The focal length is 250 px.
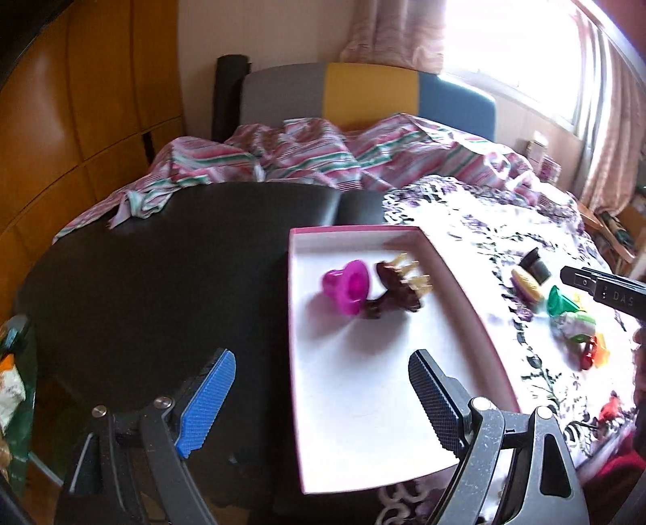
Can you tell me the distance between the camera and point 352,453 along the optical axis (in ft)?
0.52

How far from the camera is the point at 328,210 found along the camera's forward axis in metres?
0.44

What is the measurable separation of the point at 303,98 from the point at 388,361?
39.67 inches

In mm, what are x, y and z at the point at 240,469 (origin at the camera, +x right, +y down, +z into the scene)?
(-65, 151, 151)

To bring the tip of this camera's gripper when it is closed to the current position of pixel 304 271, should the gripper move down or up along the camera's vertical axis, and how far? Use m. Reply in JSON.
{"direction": "up", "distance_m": 0.049}

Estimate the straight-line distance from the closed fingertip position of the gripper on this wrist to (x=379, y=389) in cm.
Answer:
10.3

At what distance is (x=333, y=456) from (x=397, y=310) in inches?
6.43

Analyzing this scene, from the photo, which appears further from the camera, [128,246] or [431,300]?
[128,246]

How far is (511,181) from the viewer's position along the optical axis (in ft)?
1.65

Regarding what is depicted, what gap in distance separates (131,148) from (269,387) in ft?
3.99

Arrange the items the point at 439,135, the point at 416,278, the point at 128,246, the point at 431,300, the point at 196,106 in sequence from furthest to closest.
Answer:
1. the point at 196,106
2. the point at 439,135
3. the point at 128,246
4. the point at 431,300
5. the point at 416,278

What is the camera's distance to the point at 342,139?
72.5cm

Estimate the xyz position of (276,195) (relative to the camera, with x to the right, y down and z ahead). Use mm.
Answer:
(-91, -177, 479)

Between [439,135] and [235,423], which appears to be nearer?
[235,423]

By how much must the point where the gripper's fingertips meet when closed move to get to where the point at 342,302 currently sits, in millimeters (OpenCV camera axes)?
(21, -16, 105)

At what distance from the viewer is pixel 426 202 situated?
1.519 feet

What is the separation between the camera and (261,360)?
0.23 metres

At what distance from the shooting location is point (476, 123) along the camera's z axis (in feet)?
2.37

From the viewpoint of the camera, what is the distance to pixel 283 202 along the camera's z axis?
45.5cm

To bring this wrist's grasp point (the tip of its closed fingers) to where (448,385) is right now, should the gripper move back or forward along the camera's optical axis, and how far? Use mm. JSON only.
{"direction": "back", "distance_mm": 51}

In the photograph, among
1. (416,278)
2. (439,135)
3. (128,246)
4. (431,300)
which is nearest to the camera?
(416,278)

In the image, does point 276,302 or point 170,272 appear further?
point 170,272

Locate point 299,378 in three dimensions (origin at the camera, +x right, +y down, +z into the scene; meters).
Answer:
(-0.019, 0.084, 0.206)

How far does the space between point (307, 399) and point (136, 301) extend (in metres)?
0.27

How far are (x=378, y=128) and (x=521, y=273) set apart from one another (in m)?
0.64

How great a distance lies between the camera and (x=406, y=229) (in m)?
0.34

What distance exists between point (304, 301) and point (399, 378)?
0.13m
